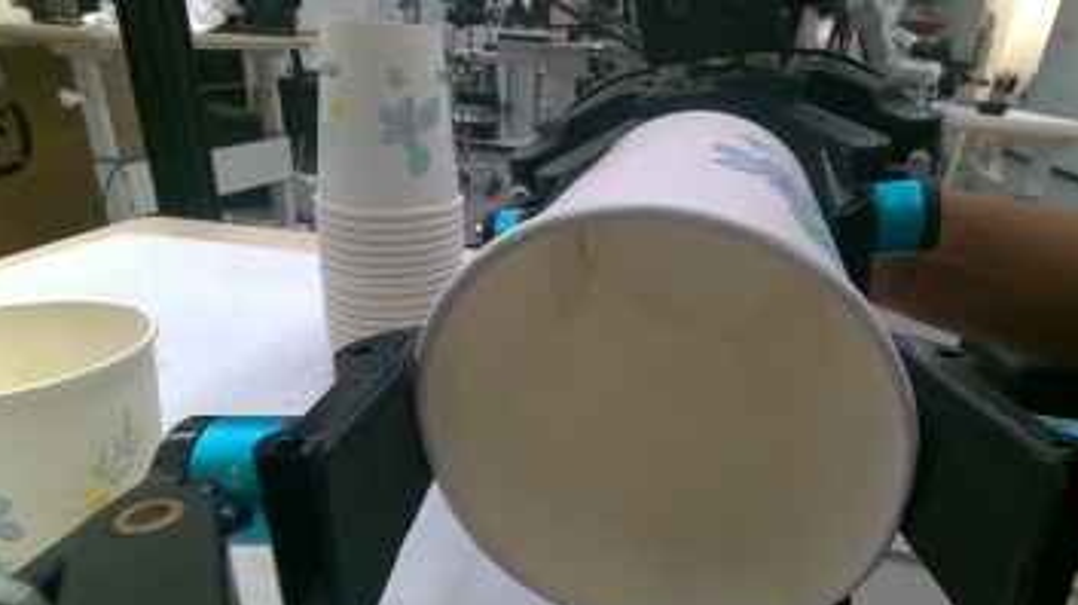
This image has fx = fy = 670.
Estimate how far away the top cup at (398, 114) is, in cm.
29.8
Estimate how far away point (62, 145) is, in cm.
209.4
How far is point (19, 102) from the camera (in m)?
1.98
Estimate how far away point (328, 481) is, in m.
0.07
